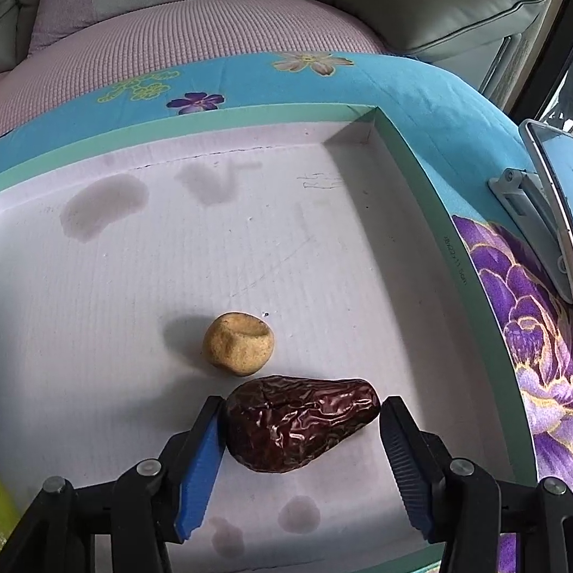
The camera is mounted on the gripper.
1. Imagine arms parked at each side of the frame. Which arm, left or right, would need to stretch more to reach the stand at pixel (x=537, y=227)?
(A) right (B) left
B
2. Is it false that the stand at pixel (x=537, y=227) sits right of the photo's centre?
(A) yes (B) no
B
